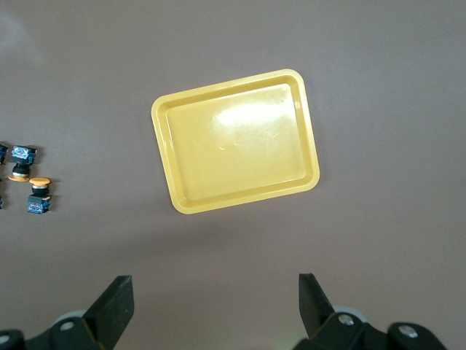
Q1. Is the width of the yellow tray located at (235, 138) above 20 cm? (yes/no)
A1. yes

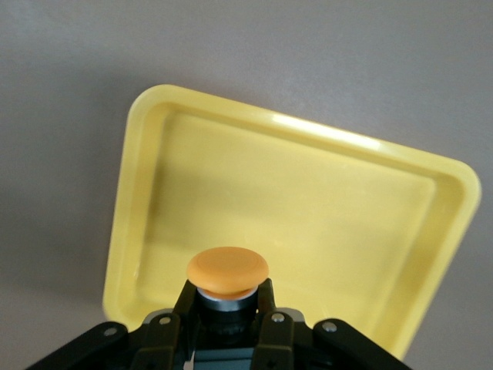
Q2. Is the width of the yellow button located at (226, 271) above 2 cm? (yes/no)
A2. yes

